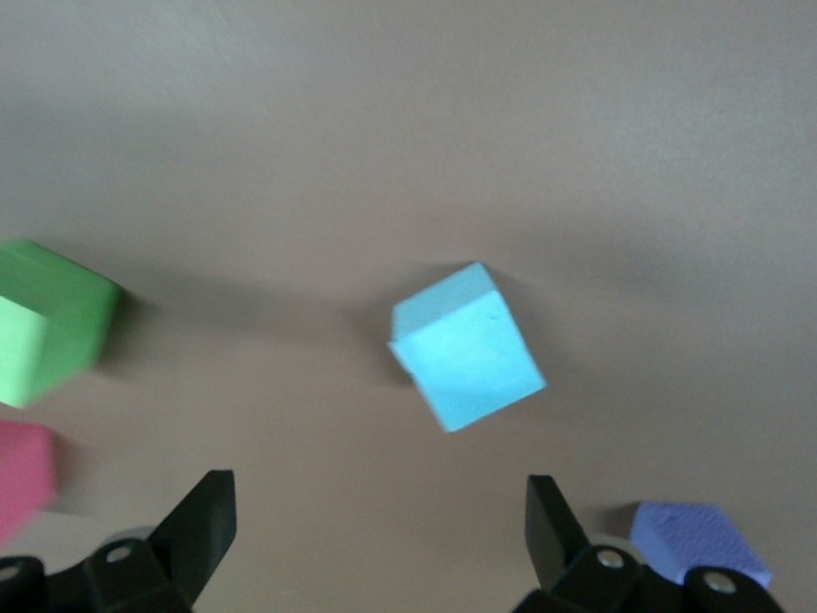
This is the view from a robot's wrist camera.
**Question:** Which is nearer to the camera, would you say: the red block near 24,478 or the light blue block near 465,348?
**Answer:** The light blue block is closer to the camera.

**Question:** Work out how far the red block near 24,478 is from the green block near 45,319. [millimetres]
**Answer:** roughly 144 mm

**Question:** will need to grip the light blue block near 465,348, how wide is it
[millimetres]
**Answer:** Just about 60 mm.

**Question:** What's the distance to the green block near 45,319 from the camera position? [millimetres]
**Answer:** The camera is 249 mm from the green block near 45,319.

